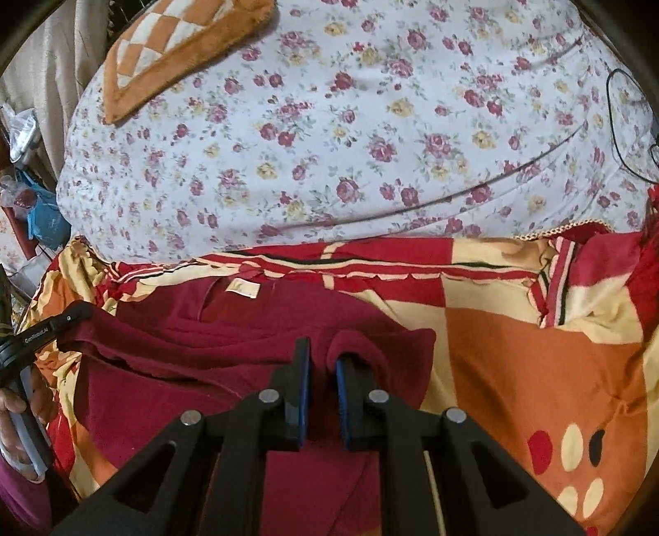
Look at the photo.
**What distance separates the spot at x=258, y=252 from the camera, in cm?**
32.9 centimetres

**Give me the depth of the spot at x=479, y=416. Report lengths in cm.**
13.1 centimetres

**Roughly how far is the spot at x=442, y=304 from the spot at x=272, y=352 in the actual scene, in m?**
0.156 metres

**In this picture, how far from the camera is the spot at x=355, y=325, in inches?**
8.1 inches

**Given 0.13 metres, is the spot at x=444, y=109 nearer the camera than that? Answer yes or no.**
no

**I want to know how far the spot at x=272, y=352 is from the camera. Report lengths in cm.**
18.1 centimetres

